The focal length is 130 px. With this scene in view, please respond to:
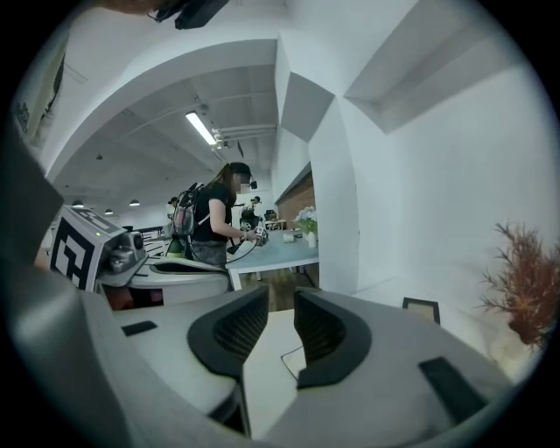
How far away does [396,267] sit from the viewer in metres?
0.399

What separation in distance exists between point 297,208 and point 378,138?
5.492 ft

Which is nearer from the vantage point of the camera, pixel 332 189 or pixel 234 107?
pixel 332 189

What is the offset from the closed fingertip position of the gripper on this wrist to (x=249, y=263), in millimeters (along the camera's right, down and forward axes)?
(-209, 224, 740)

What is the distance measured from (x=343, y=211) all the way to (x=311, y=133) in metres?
0.486

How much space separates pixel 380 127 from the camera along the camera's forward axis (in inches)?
14.32

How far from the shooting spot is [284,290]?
1652 millimetres

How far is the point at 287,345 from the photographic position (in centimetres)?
24.0

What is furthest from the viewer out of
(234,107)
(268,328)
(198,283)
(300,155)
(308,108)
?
(234,107)

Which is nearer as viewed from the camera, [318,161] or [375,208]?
[375,208]

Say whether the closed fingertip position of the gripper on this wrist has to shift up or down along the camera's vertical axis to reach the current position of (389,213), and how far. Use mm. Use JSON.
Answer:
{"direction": "up", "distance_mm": 83}

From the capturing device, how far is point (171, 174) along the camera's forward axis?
3.491 metres

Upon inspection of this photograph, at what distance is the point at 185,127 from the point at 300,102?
118.63 inches

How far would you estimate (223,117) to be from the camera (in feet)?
6.708

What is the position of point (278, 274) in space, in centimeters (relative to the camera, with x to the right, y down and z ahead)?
(-5.7, 86.4, 210.9)

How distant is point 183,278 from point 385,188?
0.557 meters

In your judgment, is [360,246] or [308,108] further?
[308,108]

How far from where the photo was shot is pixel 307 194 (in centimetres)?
149.3

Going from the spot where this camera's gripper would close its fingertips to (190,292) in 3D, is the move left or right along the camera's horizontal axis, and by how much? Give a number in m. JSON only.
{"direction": "left", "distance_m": 0.082}

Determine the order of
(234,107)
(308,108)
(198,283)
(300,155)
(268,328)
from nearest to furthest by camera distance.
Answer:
(198,283)
(268,328)
(308,108)
(300,155)
(234,107)

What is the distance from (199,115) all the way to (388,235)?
2.959m

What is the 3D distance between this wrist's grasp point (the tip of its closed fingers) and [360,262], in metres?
0.395

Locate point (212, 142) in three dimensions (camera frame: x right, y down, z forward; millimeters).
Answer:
(-1547, -1778, 2455)

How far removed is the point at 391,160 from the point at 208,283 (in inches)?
24.16

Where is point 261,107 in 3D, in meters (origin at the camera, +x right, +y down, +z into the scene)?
(-0.381, -2.096, 1.931)

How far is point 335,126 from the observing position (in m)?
0.410

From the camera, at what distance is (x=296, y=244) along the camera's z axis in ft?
3.805
